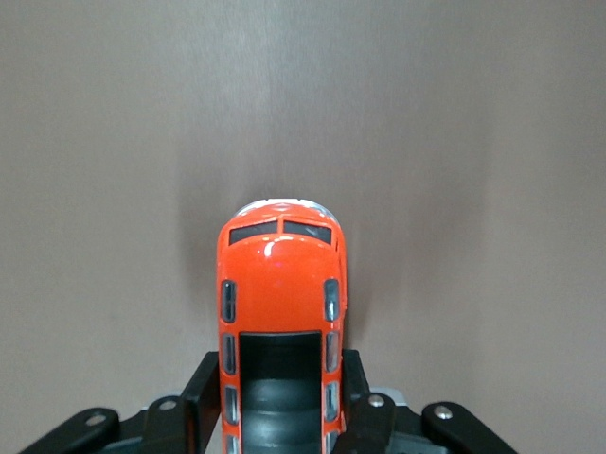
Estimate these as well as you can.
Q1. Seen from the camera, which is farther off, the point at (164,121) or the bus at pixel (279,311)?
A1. That's the point at (164,121).

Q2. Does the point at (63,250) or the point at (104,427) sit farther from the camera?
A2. That would be the point at (63,250).

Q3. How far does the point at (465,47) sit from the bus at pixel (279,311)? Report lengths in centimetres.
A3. approx 14.6 centimetres

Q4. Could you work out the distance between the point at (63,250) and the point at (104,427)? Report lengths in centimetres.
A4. Somewhere around 10.1 centimetres.

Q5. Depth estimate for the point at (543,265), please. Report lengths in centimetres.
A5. Looks like 17.5 centimetres.

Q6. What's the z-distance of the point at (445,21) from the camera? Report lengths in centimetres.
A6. That's 16.6 centimetres.

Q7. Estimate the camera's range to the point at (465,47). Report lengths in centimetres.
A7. Roughly 16.7 centimetres from the viewpoint.

